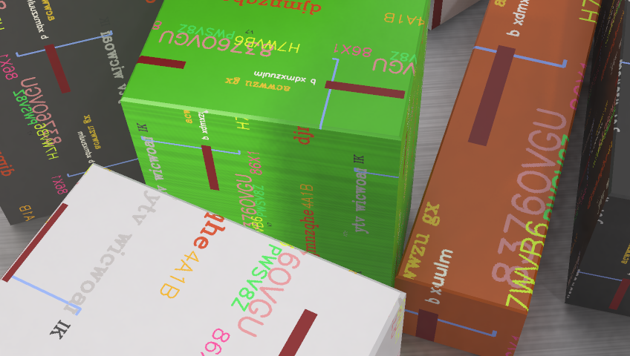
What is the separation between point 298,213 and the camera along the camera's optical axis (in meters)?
0.275

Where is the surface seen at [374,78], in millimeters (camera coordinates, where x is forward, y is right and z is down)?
(249, 16, -27)

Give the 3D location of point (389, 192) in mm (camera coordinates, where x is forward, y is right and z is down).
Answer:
(256, 21, 4)

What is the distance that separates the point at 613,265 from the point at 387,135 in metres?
0.122

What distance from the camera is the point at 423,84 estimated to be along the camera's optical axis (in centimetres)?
41.1

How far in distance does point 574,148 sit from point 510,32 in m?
0.058

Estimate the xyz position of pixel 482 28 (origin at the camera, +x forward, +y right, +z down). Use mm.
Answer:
(375, 69, -61)

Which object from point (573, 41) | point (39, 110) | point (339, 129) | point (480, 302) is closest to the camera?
point (339, 129)

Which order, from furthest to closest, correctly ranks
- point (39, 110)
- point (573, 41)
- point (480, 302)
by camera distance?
point (573, 41) → point (39, 110) → point (480, 302)

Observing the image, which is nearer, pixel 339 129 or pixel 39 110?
pixel 339 129

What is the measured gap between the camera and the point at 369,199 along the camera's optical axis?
261mm

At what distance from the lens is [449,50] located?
42.3 cm

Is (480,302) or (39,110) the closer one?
(480,302)

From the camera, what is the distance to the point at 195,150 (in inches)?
10.22

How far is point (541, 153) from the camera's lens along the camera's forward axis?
336mm

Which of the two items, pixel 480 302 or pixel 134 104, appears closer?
pixel 134 104

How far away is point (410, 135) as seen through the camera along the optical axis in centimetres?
28.0

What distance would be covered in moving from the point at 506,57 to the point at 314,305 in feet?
0.757

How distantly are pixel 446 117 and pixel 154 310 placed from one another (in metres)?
0.259

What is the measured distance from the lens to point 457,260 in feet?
1.017

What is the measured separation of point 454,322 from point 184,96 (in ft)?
0.433

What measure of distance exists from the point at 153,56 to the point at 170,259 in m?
0.105

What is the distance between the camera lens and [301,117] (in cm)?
24.1
